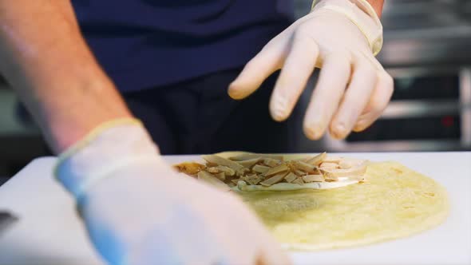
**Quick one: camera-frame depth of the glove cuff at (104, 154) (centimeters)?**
roughly 70.5 cm

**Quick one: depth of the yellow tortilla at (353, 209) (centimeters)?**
roughly 90.0 cm

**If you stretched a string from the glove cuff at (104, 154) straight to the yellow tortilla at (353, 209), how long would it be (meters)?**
roughly 0.289 m

